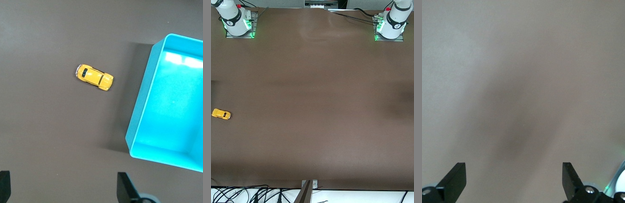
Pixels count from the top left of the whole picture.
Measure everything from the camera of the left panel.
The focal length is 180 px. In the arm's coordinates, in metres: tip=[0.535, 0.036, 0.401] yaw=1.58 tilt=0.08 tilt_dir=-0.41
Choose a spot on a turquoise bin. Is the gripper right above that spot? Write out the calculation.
Turquoise bin: at (138, 116)
Where the gripper would land: (76, 105)
Gap right in the picture ≈ 0.152 m
Gap up in the picture ≈ -0.010 m
Picture right, in the arm's axes = (cos(yaw), sin(yaw)) = (cos(1.58), sin(1.58)) = (-0.009, 1.000)
Picture up, in the arm's axes = (-sin(yaw), cos(yaw)) = (-1.000, -0.009)
Move = gap right × picture right + gap up × picture up = 0.152 × (-0.009, 1.000) + (-0.010) × (-1.000, -0.009) = (0.009, 0.152) m
Target = tip + move = (0.535, 0.036) + (0.009, 0.152) = (0.544, 0.188) m
Length of the move = √(0.009² + 0.152²) = 0.152 m
Lined up (within 0.02 m)? 0.152 ≥ 0.02, so no
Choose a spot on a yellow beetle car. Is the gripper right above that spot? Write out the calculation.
Yellow beetle car: at (94, 77)
Where the gripper would land: (76, 105)
Gap right in the picture ≈ 0.054 m
Gap up in the picture ≈ 0.083 m
Picture right, in the arm's axes = (cos(yaw), sin(yaw)) = (cos(1.58), sin(1.58)) = (-0.009, 1.000)
Picture up, in the arm's axes = (-sin(yaw), cos(yaw)) = (-1.000, -0.009)
Move = gap right × picture right + gap up × picture up = 0.054 × (-0.009, 1.000) + 0.083 × (-1.000, -0.009) = (-0.083, 0.053) m
Target = tip + move = (0.535, 0.036) + (-0.083, 0.053) = (0.452, 0.089) m
Length of the move = √((-0.083)² + 0.053²) = 0.098 m
Lined up (within 0.02 m)? 0.098 ≥ 0.02, so no
